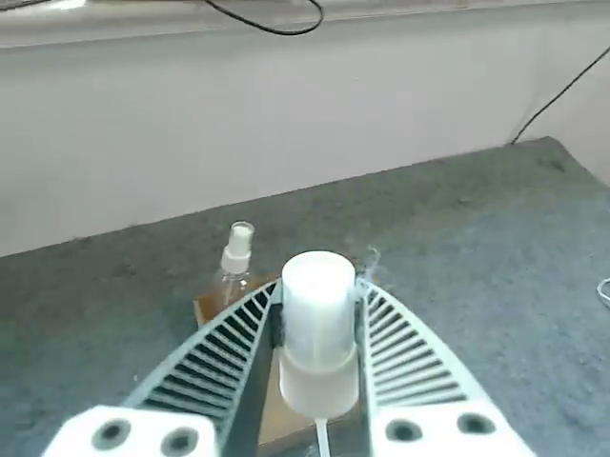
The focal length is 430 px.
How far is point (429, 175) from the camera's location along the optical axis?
0.649 meters

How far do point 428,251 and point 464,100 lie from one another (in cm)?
22.6

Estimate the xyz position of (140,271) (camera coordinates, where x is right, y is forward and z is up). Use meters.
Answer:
(-0.187, 0.492, -0.052)

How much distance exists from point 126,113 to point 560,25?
0.561 m

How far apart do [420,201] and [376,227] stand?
0.293 ft

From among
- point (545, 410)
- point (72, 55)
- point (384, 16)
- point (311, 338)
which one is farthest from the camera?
point (384, 16)

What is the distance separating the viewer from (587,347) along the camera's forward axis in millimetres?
463

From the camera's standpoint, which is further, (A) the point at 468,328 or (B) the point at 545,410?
(A) the point at 468,328

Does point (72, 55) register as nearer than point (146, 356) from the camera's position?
Yes

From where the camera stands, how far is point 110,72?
1.309 ft

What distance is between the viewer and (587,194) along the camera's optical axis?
0.643 m

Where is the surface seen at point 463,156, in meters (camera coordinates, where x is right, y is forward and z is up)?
(0.255, 0.690, 0.112)

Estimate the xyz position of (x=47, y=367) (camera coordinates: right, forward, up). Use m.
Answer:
(-0.244, 0.409, -0.133)

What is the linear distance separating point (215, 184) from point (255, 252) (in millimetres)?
98

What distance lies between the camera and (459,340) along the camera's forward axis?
0.459m

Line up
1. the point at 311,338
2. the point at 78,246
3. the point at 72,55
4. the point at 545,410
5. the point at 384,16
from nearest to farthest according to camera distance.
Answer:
the point at 311,338 → the point at 72,55 → the point at 545,410 → the point at 384,16 → the point at 78,246

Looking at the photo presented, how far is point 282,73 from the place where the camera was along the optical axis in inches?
18.41

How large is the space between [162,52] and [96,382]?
314mm

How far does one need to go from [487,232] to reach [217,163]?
36.2 cm

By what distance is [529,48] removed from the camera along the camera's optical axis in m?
0.580

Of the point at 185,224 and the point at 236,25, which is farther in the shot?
the point at 185,224

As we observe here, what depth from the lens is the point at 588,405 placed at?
1.374ft

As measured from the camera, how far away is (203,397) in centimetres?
8.8
